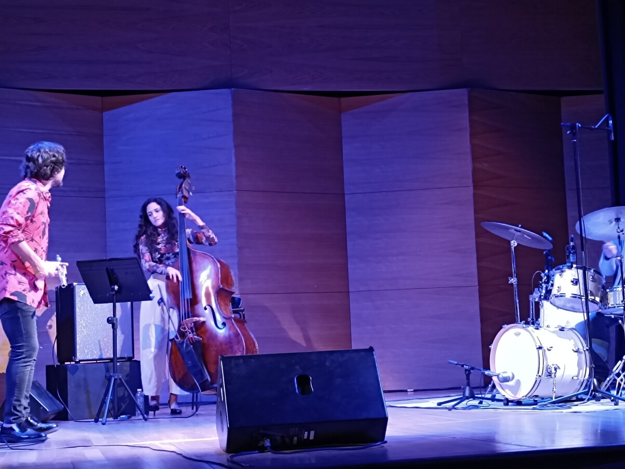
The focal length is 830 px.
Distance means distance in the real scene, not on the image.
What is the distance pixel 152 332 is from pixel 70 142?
2.08 metres

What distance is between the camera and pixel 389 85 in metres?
7.49

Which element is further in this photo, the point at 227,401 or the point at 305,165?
the point at 305,165

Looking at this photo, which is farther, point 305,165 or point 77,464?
point 305,165

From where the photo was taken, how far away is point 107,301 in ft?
17.3

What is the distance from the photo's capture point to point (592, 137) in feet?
25.4

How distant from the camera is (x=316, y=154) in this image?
743cm

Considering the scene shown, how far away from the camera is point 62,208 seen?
6905 mm

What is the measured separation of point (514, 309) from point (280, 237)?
6.94 feet

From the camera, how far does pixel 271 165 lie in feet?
23.6

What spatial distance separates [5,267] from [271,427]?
1684 millimetres

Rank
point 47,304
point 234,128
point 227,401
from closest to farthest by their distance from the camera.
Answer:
1. point 227,401
2. point 47,304
3. point 234,128

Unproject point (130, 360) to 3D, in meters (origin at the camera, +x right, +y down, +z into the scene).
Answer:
(-1.32, 0.91, 6.01)

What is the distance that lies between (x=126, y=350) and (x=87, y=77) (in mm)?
2419

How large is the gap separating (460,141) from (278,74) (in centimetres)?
171

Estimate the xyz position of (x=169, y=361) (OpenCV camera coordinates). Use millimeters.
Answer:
(-939, 838, 5466)

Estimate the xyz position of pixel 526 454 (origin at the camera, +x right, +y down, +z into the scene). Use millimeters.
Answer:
(778, 802, 3056)

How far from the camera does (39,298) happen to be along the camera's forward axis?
4215mm

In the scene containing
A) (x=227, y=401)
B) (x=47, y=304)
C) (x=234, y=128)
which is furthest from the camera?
(x=234, y=128)

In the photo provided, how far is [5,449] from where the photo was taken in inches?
159

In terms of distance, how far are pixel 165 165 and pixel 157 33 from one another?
115 centimetres

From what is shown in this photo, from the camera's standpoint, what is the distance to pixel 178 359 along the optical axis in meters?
5.40
